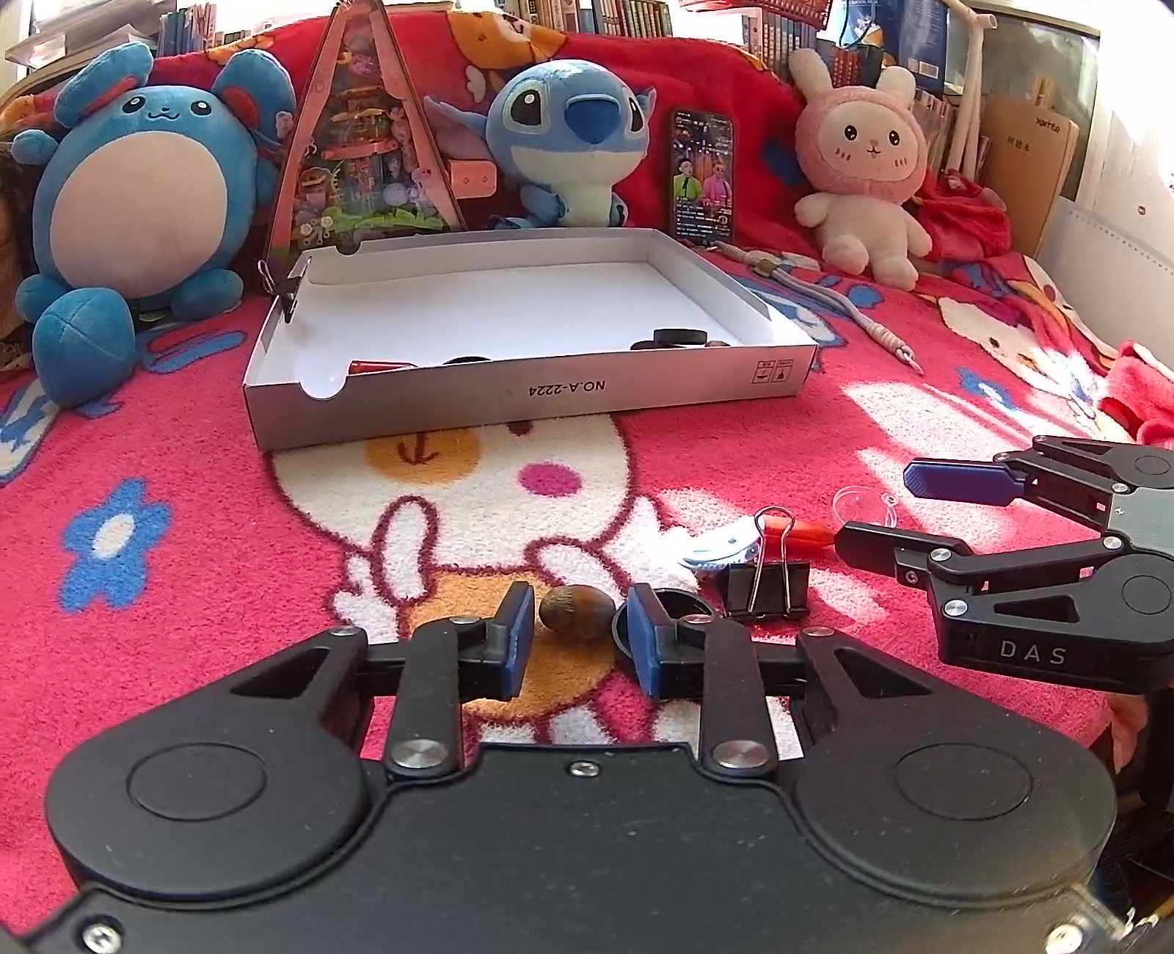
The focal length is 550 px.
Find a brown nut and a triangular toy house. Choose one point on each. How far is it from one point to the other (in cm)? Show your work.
Brown nut: at (578, 607), depth ≈ 16.2 cm
Triangular toy house: at (362, 139), depth ≈ 34.7 cm
Gap in the image plane ≈ 34.0 cm
Depth gap = 34.7 - 16.2 = 18.5 cm
Distance = √(gap in the image plane² + depth gap²) = √(34.0² + 18.5²) = 38.7 cm
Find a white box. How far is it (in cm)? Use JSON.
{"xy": [528, 388], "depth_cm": 24.3}
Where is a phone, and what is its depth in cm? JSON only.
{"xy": [704, 176], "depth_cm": 52.6}
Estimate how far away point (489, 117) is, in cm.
39.0
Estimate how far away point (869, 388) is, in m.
0.321
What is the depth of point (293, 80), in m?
0.322
